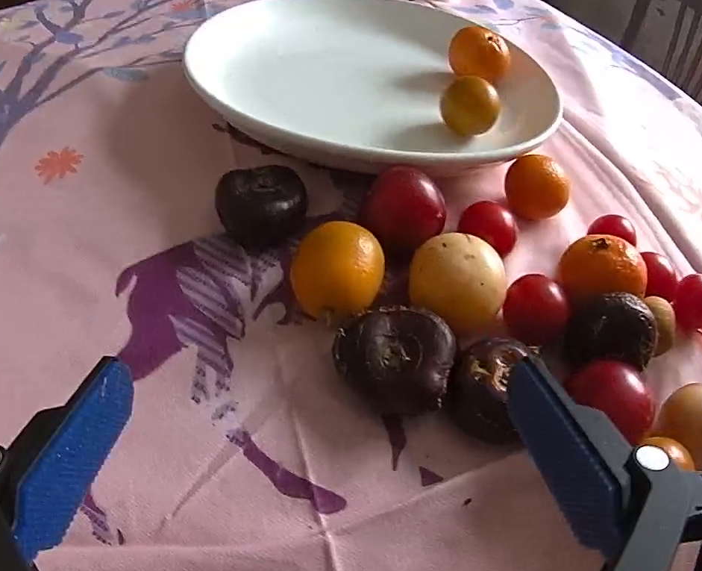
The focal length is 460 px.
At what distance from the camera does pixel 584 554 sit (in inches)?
5.17

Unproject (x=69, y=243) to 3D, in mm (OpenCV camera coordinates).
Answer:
(-137, -17, 194)

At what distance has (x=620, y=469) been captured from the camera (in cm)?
6.9

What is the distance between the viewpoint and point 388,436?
0.525ft

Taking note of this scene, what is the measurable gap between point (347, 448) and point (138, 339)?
92 mm

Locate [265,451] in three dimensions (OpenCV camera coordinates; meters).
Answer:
(-0.029, 0.059, 0.152)

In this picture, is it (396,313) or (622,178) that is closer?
(396,313)

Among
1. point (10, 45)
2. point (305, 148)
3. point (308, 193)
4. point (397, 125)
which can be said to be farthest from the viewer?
point (10, 45)

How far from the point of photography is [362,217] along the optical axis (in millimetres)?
201

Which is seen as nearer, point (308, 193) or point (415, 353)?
point (415, 353)

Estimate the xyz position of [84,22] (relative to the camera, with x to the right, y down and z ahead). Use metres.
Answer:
(-0.281, -0.273, 0.367)

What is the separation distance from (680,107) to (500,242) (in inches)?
14.04

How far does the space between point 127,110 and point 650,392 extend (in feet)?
1.069

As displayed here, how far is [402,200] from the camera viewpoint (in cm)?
19.2

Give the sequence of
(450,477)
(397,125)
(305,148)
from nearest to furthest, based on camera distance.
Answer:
(450,477), (305,148), (397,125)

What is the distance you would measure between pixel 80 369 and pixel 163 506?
65 mm

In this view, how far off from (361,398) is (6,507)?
4.73 inches

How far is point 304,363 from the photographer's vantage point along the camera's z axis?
17.5 cm

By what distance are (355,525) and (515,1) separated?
0.594m

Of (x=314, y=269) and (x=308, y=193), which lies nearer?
(x=314, y=269)

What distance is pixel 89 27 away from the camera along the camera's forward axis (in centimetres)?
36.1

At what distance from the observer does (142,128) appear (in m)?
0.253

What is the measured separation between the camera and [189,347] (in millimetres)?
171
